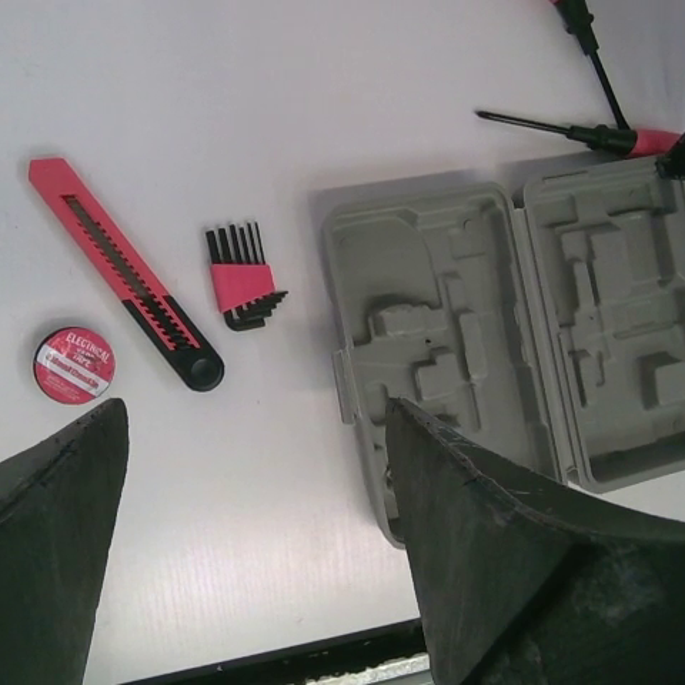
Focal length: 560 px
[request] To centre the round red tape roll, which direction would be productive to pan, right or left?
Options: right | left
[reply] left
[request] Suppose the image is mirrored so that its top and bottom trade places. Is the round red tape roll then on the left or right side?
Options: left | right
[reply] left
